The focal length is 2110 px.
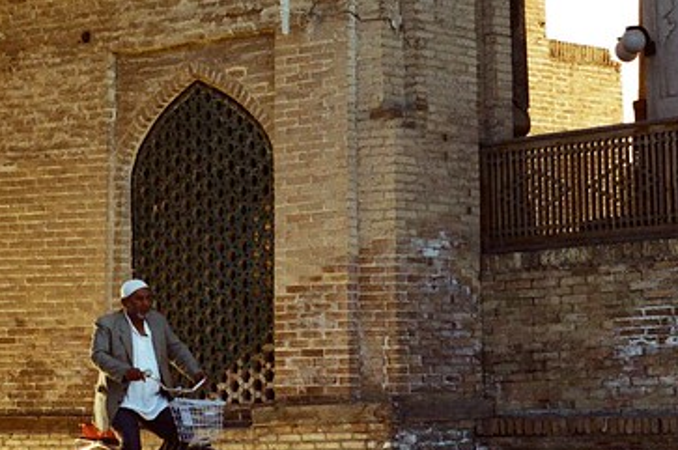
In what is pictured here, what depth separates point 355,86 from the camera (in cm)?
1473

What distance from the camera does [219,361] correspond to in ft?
50.8

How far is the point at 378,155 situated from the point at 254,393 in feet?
6.61

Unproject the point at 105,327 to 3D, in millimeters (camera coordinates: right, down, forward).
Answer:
(-1296, 570, 11687)

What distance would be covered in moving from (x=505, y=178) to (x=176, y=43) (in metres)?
2.61

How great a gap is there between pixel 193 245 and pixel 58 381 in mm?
1418

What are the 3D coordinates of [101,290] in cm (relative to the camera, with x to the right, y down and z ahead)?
(-175, 48, 1552)

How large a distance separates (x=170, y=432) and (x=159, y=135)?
14.3 feet

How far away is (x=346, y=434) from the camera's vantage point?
14.5m

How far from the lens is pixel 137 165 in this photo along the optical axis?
51.7ft

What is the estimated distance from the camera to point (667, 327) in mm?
14335

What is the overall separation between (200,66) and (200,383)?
429cm

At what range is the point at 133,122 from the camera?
1572cm

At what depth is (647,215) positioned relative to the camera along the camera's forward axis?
1456cm

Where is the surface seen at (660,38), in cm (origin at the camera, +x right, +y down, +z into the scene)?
(283, -164, 1871)

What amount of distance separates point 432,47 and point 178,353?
3.83m

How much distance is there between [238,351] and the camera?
15367mm

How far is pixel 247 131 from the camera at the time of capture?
50.6 ft
